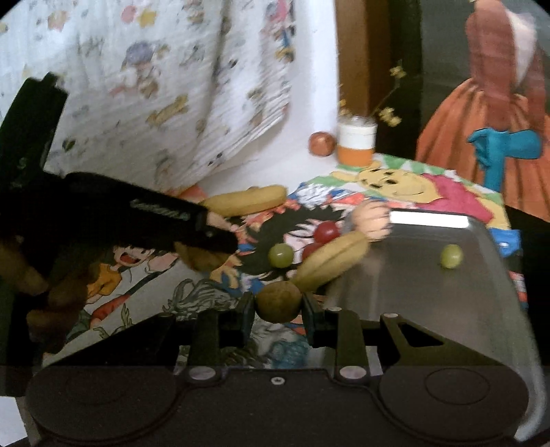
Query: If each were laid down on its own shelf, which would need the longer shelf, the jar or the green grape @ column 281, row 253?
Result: the jar
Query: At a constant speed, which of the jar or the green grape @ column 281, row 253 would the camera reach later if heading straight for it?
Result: the jar
